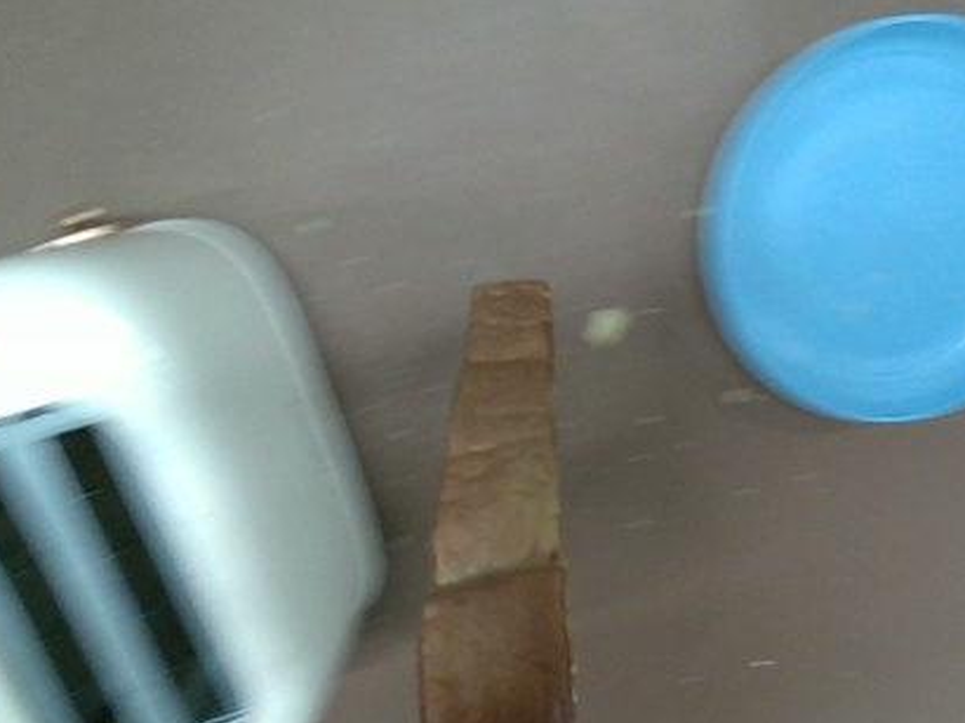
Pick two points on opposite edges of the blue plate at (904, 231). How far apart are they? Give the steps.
Actual size ≈ 19.8 cm
Edge pixels: (906, 17), (906, 418)
Apparent size = 418 − 17 = 401 px
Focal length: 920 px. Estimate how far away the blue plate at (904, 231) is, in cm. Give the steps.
Distance = focal length × actual size / apparent size = 920 × 19.8 / 401 = 45.4 cm
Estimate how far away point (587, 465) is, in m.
0.505
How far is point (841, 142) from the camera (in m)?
0.454
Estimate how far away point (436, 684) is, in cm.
12.9
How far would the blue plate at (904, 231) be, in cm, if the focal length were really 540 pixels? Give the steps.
Distance = focal length × actual size / apparent size = 540 × 19.8 / 401 = 26.7 cm
